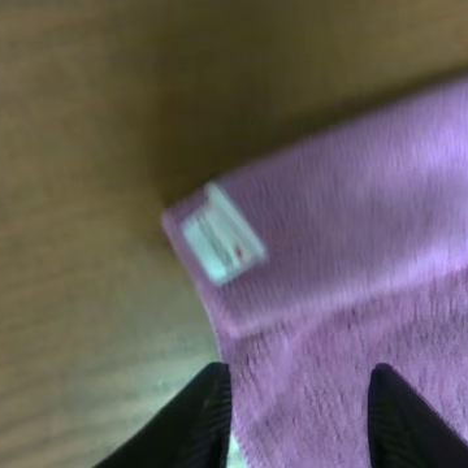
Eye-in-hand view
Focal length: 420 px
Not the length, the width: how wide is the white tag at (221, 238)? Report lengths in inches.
0.9 in
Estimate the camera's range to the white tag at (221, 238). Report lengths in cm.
15.4 cm
